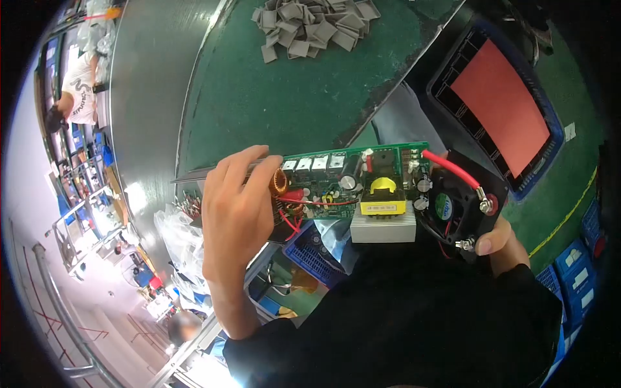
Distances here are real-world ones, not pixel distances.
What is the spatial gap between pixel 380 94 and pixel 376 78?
1.7cm

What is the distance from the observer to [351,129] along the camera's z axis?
210 millimetres

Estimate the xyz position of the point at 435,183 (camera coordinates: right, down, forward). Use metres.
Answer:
(0.134, -0.006, 0.181)

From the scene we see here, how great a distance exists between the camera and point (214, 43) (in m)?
0.211

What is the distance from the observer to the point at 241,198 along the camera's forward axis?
0.571 feet

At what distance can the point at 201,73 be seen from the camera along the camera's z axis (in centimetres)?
24.4

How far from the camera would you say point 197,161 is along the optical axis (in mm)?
346

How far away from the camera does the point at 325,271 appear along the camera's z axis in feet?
3.615

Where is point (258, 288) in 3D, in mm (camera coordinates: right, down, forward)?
(-507, 989, 1764)

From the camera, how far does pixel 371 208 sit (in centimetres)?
18.3

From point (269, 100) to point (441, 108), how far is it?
0.566m

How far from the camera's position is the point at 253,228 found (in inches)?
7.48

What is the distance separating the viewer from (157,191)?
0.550m

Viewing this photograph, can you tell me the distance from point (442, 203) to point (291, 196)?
17.7cm

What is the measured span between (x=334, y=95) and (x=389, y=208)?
132mm

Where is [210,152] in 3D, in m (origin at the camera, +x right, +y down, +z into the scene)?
(-0.177, -0.067, 0.318)
